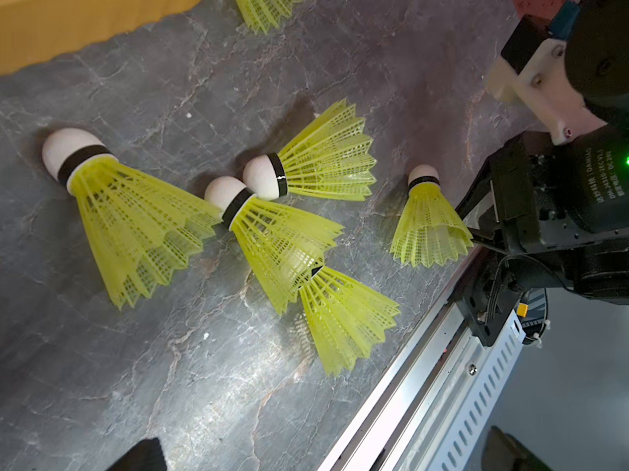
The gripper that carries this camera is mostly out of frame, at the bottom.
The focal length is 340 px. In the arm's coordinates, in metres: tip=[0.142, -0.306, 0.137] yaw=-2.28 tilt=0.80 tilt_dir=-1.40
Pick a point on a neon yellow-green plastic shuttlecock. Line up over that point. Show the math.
Neon yellow-green plastic shuttlecock: at (433, 235)
Spot straight below the gripper: (208, 377)
Offset right in the image ≈ 0.166 m
Offset up in the image ≈ 0.092 m
Image right, in the arm's axes = (cos(yaw), sin(yaw)) = (cos(-2.28), sin(-2.28)) = (-0.651, -0.759)
Image up, in the arm's axes = (-sin(yaw), cos(yaw)) = (0.759, -0.651)
Move = offset right × image right + offset up × image up = 0.166 × (-0.651, -0.759) + 0.092 × (0.759, -0.651) = (-0.038, -0.186) m
New position = tip + move = (0.142, -0.306) + (-0.038, -0.186) = (0.104, -0.492) m
Distance to move = √((-0.038)² + (-0.186)²) = 0.190 m
Lined up already (within 0.02 m)? 0.190 ≥ 0.02, so no
